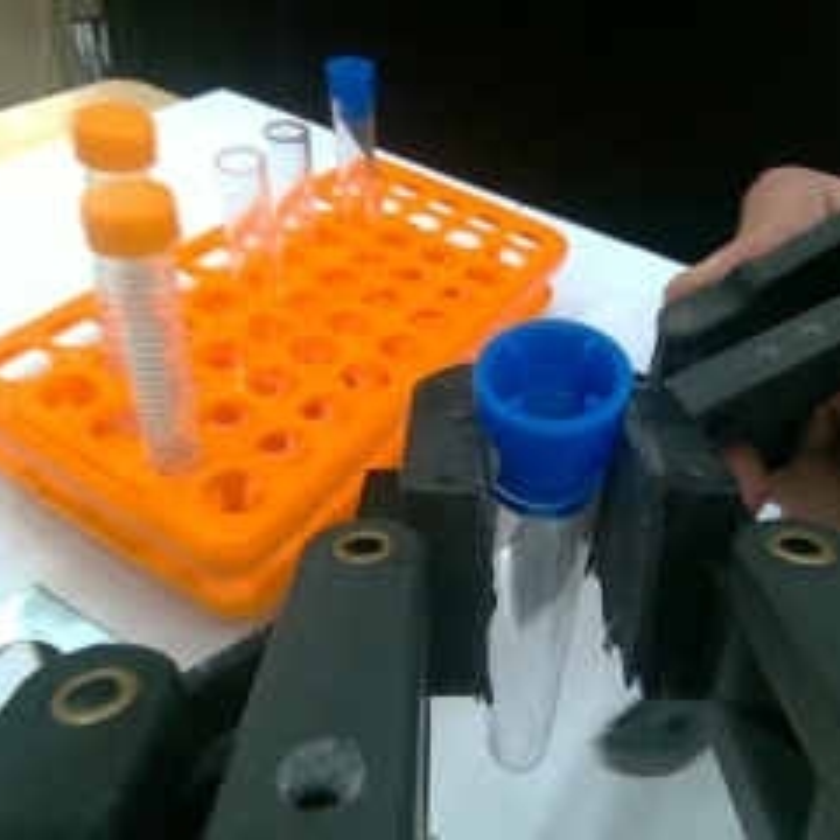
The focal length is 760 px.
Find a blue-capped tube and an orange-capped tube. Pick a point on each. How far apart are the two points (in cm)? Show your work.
Blue-capped tube: pixel (554, 376), depth ~ 10.0 cm
Orange-capped tube: pixel (117, 148), depth ~ 19.7 cm
Offset across the image ~ 12.0 cm
Depth offset = 19.7 - 10.0 = 9.7 cm
Straight-line distance = sqrt(offset across the image**2 + depth offset**2) = sqrt(12.0**2 + 9.7**2) = 15.4 cm
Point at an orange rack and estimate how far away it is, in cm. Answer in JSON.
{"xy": [393, 292], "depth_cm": 30.6}
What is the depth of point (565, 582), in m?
0.11
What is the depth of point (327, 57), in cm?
124.1
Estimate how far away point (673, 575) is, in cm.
8.0
